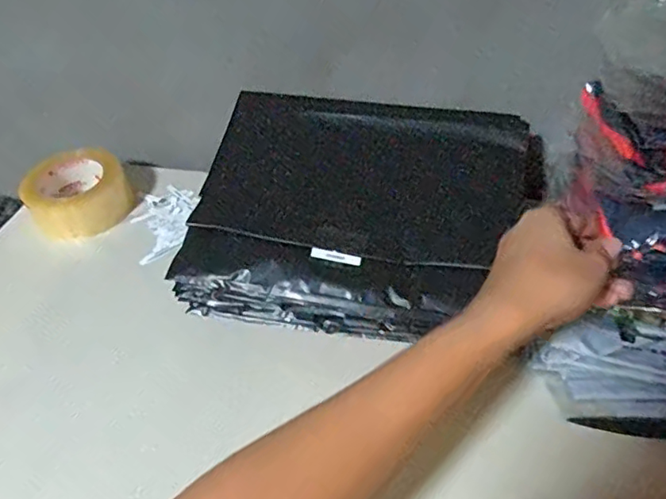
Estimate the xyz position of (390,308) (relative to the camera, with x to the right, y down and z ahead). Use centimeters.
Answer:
(5.0, 5.2, 47.5)

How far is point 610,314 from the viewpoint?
44.8cm

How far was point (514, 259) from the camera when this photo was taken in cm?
37.0

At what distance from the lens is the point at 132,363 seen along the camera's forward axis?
590mm

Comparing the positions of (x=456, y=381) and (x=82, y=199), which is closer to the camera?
(x=456, y=381)

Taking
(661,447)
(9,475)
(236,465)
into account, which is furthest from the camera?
(9,475)

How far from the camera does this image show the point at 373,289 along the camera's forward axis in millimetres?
471

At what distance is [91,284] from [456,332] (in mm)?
429

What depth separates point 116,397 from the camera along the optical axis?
58.0 centimetres

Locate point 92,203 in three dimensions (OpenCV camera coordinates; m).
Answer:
(-0.280, -0.054, 0.631)

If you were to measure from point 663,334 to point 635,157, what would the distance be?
0.152m

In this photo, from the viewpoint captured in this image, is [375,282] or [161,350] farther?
[161,350]

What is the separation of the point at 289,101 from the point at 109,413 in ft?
1.259

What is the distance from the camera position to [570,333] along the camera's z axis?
0.441 metres

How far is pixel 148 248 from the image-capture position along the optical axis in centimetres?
62.2

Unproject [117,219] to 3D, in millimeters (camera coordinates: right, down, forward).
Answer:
(-262, -37, 658)

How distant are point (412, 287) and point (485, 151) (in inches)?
6.49

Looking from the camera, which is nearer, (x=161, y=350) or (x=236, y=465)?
(x=236, y=465)

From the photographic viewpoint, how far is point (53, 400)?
54.9cm

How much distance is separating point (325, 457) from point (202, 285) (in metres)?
0.258

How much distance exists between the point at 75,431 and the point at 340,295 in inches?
12.60

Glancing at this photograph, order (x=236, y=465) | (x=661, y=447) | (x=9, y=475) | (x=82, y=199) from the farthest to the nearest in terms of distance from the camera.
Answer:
(x=82, y=199) > (x=9, y=475) > (x=661, y=447) > (x=236, y=465)

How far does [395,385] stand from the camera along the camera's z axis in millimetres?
305
